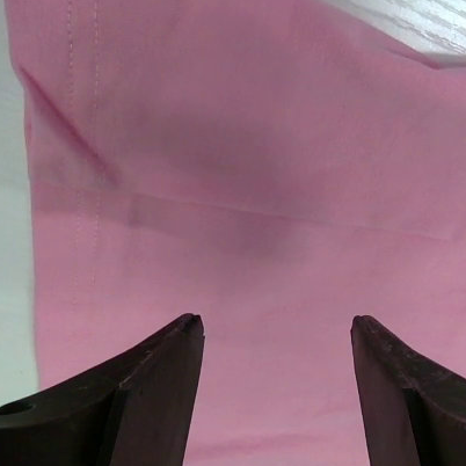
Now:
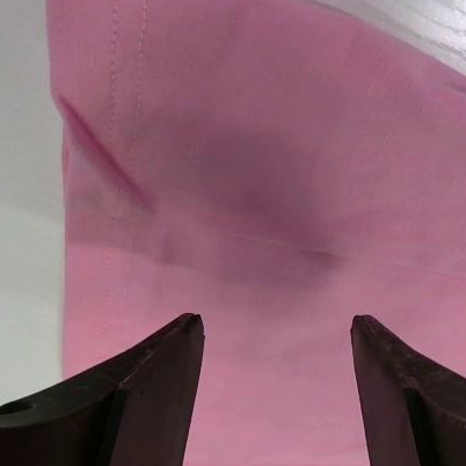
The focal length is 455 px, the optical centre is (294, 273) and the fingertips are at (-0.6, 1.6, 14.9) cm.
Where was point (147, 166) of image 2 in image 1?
[109, 136]
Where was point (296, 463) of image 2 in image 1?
[272, 432]
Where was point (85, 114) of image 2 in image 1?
[44, 83]
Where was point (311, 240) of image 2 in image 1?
[269, 204]
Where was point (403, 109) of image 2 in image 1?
[344, 71]
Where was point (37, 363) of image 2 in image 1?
[9, 346]
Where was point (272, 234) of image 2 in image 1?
[233, 200]
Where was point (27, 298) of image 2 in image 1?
out of view
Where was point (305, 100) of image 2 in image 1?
[254, 66]
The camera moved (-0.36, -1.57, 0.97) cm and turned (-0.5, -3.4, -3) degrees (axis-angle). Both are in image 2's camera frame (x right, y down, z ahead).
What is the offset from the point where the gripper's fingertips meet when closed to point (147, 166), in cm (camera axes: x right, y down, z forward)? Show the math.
In image 1: (109, 136)
Lens distortion: small
Without the rotation = (109, 136) rotated by (0.5, 3.4, 3) degrees = (147, 126)
Parallax in y = 126 - 166 = -40 px
Pixels from centre = 126 - 273 = -147 px
Depth = (focal length * move down - pixels from centre * move ahead) / parallax = (455 * (-1.57) - (-147) * 0.97) / (-40) = (-714.35 - (-142.59)) / (-40) = -571.76 / (-40) = 14.3 cm
Right of the camera = (x - centre x) * depth / focal length = (147 - 294) * 14.3 / 455 = -4.6 cm
Down from the camera = (y - centre y) * depth / focal length = (166 - 273) * 14.3 / 455 = -3.4 cm
Offset = (right, down, depth) - fingertips = (-4.6, -3.4, 14.3) - (-0.6, 1.6, 14.9) = (-4.0, -5.0, -0.6) cm
Between the fingers? no
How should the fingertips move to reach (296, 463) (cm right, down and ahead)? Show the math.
In image 1: (272, 432)
Lens distortion: small
Without the rotation = (272, 432) rotated by (0.5, 3.4, 3) degrees = (291, 427)
Parallax in y = 427 - 463 = -36 px
Pixels from centre = 427 - 273 = 154 px
Depth = (focal length * move down - pixels from centre * move ahead) / parallax = (455 * (-1.57) - 154 * 0.97) / (-36) = (-714.35 - 149.38) / (-36) = -863.73 / (-36) = 24.0 cm
Right of the camera = (x - centre x) * depth / focal length = (296 - 294) * 24.0 / 455 = 0.1 cm
Down from the camera = (y - centre y) * depth / focal length = (463 - 273) * 24.0 / 455 = 10.0 cm
Offset = (right, down, depth) - fingertips = (0.1, 10.0, 24.0) - (-0.6, 1.6, 14.9) = (0.7, 8.4, 9.1) cm
Between the fingers? no
